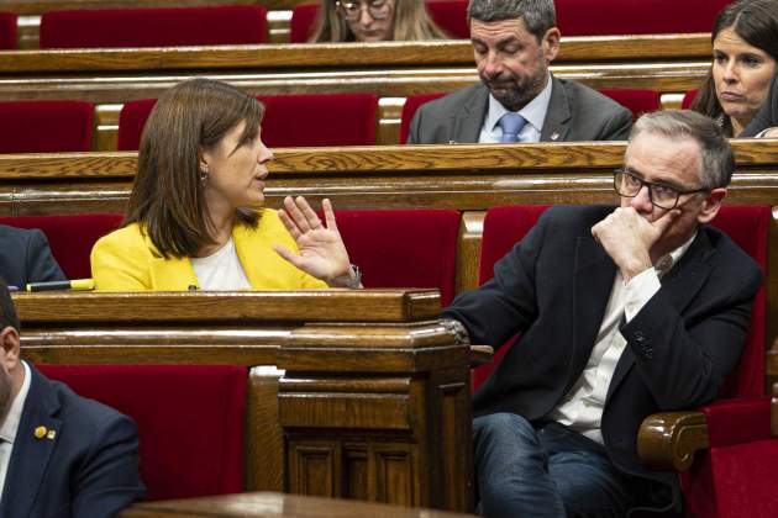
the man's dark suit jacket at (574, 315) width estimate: 0.50 m
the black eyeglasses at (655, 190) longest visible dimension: 0.16 m
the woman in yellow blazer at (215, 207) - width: 0.46 m
